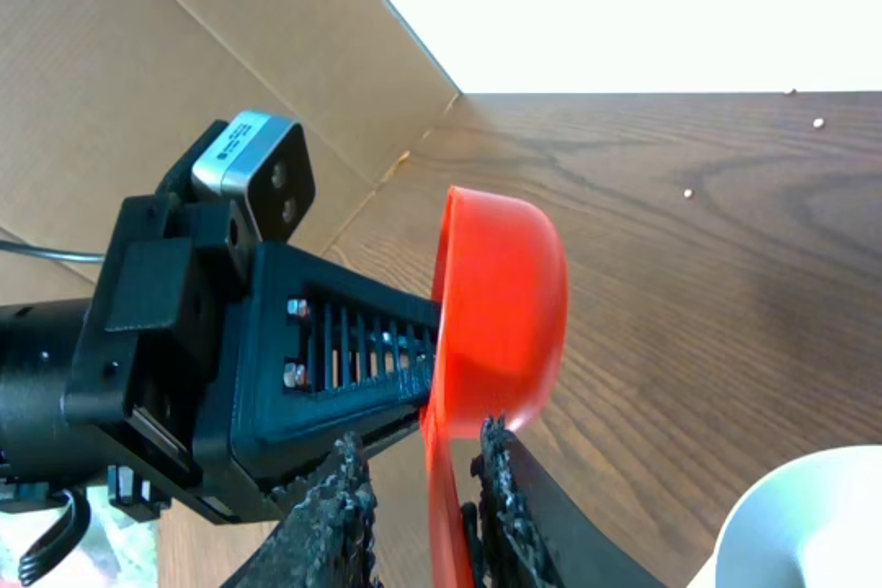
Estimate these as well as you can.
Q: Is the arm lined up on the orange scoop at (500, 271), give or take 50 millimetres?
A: Yes
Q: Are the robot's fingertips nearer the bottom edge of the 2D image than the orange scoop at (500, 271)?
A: Yes.
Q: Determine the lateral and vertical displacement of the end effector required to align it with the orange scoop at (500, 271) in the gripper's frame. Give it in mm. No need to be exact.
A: Move the gripper 21 millimetres to the right and 26 millimetres up.
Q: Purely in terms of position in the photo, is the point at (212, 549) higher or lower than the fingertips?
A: In the photo, the point at (212, 549) appears lower than the fingertips.
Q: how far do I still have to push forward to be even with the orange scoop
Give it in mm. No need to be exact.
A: Close to 38 millimetres.
